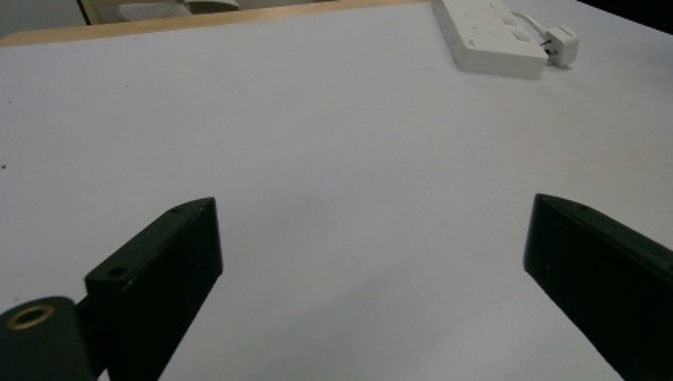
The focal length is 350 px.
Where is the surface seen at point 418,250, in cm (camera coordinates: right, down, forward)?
(4.6, 3.4, 19.6)

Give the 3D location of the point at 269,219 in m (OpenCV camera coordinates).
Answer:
(-0.040, 0.017, 0.202)

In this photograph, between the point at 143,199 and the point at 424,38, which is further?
the point at 424,38

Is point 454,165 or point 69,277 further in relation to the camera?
point 454,165

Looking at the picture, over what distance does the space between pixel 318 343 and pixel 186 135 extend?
175mm

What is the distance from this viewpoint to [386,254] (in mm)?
192

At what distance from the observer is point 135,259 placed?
66 millimetres

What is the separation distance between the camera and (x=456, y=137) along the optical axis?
0.27 metres

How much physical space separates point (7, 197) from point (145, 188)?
2.91 inches

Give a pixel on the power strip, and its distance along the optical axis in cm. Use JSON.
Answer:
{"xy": [483, 27], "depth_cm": 37.9}

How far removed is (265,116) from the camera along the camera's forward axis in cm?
27.2

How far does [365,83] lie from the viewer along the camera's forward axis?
1.058 feet

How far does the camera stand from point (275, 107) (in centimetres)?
28.3

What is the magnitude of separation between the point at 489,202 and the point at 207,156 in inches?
7.57

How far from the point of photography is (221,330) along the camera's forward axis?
0.16m

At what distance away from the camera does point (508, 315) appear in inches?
6.80

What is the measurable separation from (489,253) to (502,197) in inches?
2.00

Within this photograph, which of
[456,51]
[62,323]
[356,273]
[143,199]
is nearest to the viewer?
[62,323]
